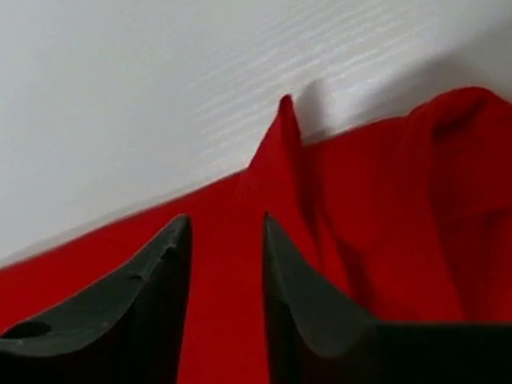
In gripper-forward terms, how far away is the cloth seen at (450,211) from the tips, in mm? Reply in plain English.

The forward distance from the fingertips along the tool axis to the cloth seen at (450,211) is 24mm.

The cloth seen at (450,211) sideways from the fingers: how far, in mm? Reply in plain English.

The arm's lateral step to align the jaws with the cloth seen at (450,211) is 74mm right.

